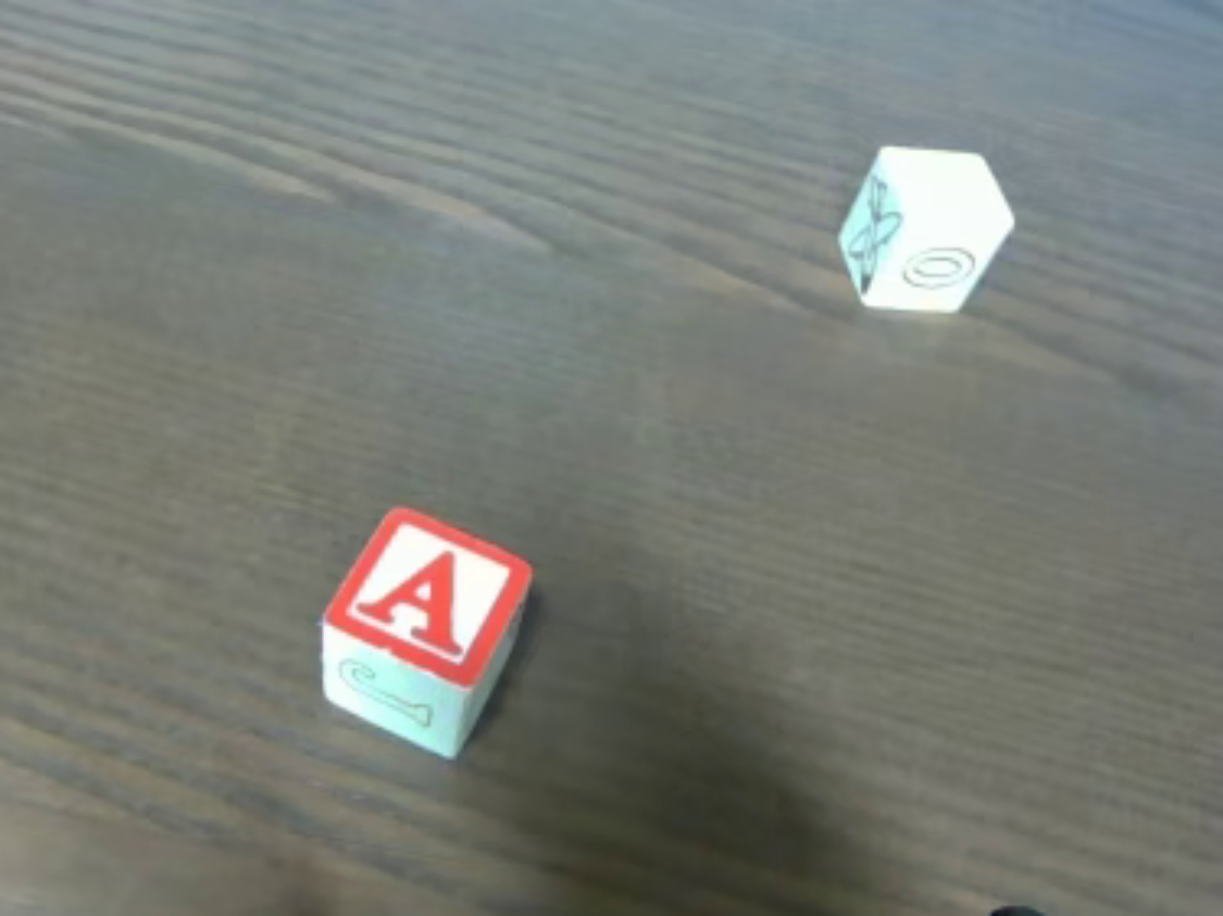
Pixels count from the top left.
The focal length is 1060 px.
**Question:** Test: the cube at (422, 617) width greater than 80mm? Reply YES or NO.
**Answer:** NO.

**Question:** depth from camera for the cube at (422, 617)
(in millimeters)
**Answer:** 187mm.

